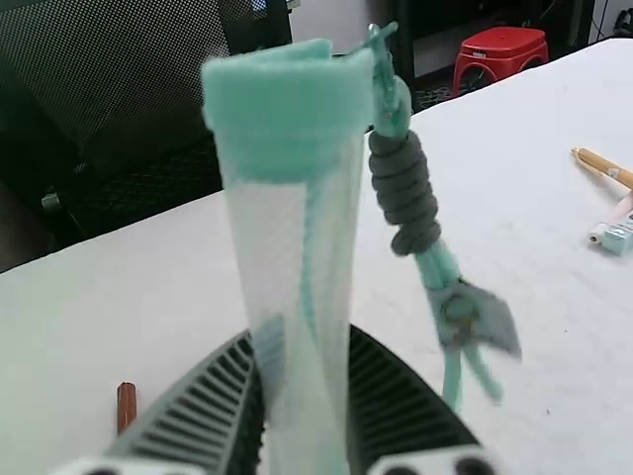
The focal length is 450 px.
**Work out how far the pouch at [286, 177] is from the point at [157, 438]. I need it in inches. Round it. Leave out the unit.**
3

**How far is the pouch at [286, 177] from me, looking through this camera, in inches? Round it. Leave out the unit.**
4

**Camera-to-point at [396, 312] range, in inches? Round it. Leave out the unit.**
11

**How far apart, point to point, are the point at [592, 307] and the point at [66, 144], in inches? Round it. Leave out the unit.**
29

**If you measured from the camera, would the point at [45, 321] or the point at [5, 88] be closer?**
point at [45, 321]

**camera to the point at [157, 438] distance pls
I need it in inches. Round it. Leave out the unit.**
4

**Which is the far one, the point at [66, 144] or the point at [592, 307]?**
point at [66, 144]

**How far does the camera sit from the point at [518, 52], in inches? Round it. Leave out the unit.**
62

